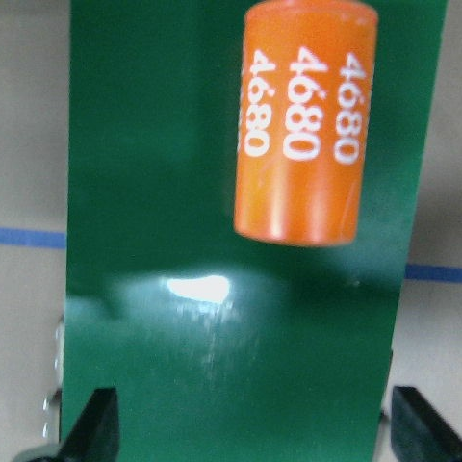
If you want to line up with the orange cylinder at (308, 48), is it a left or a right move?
right
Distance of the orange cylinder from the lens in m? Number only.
0.140
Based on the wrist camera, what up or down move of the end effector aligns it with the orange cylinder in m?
0.117 up
